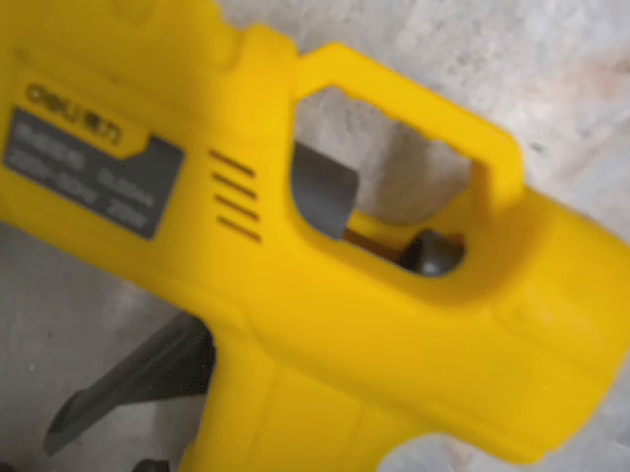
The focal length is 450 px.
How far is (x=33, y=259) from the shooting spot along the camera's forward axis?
76 mm

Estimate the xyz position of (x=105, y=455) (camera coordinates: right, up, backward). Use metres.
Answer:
(-0.045, -0.043, -0.091)

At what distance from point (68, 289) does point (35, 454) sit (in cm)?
4.0

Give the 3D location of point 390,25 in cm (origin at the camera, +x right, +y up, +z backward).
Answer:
(1.1, 2.9, -6.8)

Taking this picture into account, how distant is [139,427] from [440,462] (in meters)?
0.06

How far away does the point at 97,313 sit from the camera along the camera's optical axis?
0.08m

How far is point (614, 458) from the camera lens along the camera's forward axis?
9.8 cm

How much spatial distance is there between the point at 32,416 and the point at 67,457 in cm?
1.2

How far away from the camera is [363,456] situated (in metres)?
0.07

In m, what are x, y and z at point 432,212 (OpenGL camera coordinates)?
(0.019, 0.004, -0.079)

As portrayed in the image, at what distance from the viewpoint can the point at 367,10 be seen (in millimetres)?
67

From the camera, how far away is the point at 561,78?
0.238ft

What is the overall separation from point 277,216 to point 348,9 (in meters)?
0.03

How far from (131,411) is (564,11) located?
3.89 inches

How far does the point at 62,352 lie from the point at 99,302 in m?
0.01

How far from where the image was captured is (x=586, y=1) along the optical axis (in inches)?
2.72

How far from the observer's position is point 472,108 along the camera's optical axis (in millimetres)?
73

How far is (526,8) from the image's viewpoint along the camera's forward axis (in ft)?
0.23
